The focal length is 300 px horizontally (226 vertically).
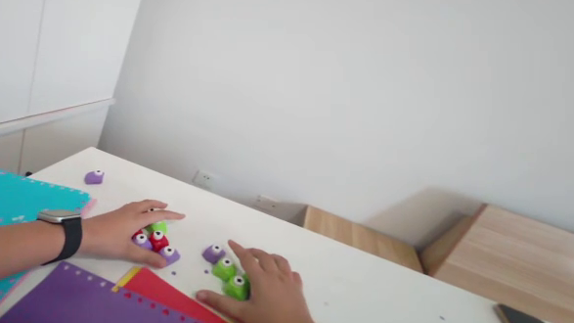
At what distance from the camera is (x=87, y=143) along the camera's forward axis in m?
1.04

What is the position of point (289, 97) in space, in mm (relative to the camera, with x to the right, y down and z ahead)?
(14, -358, 1303)

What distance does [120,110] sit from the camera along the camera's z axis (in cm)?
103.8

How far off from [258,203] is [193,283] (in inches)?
36.48

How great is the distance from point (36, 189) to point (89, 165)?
0.448 feet

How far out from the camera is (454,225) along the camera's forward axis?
51.93 inches

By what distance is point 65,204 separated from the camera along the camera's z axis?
461mm

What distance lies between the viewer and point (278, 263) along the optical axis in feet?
1.66

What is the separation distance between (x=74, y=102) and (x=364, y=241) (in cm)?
117.1

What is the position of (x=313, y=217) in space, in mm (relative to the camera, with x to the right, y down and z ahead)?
(82, 261, 1257)

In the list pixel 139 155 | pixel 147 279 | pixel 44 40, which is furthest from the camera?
pixel 139 155

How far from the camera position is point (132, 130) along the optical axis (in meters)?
1.10

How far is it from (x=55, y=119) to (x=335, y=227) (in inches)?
43.22

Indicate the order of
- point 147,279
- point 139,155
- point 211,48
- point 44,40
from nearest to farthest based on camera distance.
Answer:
point 147,279 < point 44,40 < point 211,48 < point 139,155

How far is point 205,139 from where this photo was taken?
1.22 m

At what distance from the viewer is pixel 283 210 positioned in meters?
1.30

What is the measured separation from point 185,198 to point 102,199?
0.16 metres

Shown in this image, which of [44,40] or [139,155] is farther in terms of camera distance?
[139,155]

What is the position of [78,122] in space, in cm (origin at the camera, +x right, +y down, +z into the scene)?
(-71.3, -16.2, 91.3)

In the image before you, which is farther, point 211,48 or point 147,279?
point 211,48

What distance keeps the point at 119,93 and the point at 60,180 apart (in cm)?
62.2

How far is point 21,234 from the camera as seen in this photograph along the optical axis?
0.29 metres
